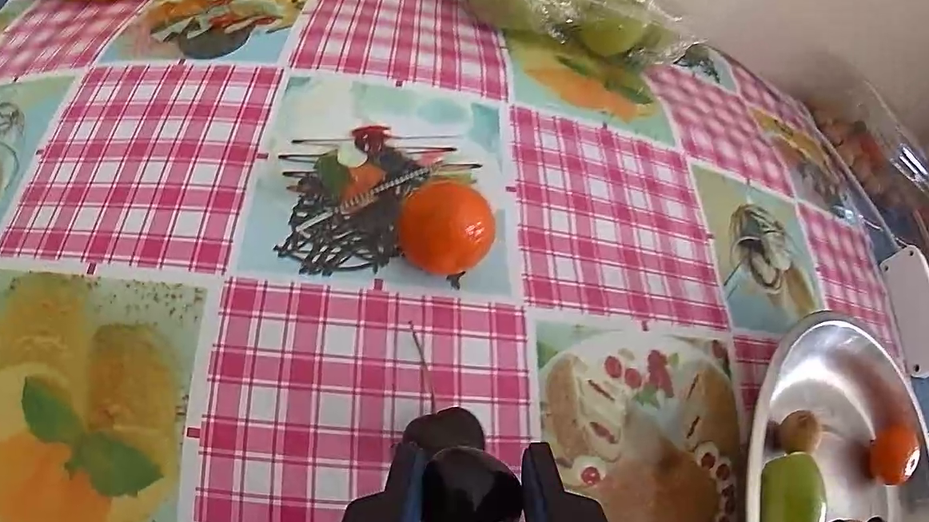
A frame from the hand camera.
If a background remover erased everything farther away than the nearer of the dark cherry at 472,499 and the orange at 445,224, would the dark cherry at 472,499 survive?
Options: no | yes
yes
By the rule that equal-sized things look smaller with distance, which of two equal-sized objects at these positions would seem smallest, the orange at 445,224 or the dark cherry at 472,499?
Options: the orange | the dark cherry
the orange
